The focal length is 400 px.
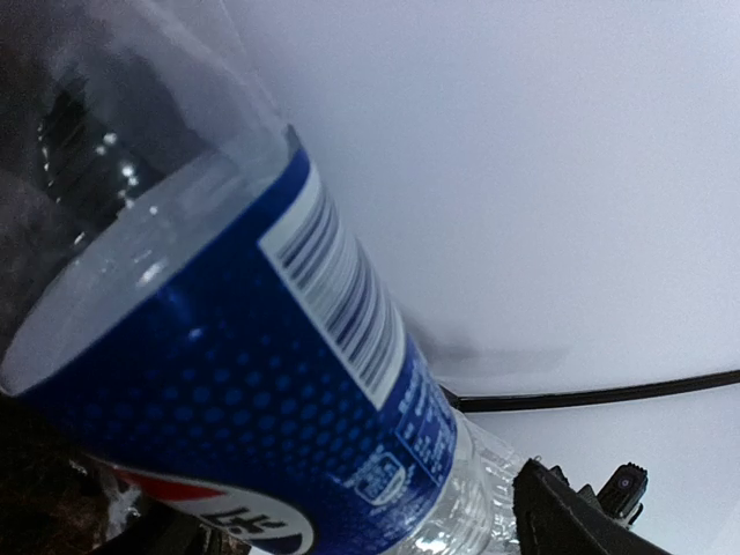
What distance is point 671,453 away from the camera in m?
0.65

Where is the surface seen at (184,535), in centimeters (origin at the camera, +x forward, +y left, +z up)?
(7.0, 3.9, -5.7)

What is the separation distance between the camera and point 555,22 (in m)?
0.20

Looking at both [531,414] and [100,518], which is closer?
[100,518]

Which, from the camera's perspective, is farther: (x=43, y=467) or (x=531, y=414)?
(x=531, y=414)

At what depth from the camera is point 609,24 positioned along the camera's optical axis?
0.19m

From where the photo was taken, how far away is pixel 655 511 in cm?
61.2

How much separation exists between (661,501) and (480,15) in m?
0.99

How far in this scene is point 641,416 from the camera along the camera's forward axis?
0.71m

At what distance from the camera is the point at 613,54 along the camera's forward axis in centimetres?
20.6

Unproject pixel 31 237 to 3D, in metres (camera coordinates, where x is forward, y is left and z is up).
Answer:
(0.061, 0.067, 0.008)

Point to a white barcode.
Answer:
(341, 295)

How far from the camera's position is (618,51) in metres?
0.20

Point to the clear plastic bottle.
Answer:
[140, 152]

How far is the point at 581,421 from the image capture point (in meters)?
0.77

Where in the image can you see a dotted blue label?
[221,394]

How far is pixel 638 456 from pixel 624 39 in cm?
86.9

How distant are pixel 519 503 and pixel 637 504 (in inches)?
12.94

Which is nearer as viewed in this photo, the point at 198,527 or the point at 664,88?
the point at 198,527
